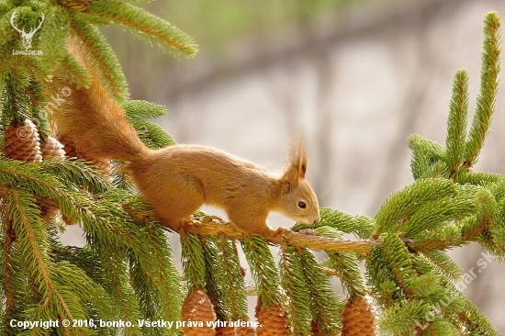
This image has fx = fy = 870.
- How far back from the lens is the red squirrel seen at (185, 166)?
- 91.2 cm
- Estimate how far the red squirrel seen at (185, 166) lies from the brown pine cone seen at (22, 142) in the physical scene.
- 18.3 cm
- Estimate the camera's range to the spot at (71, 210).
- 86.5 cm
- Depth to the brown pine cone seen at (22, 142), please.
- 94.0 cm
- In this picture, how far from the camera is the spruce branch seen at (457, 123)?
- 95.3 cm
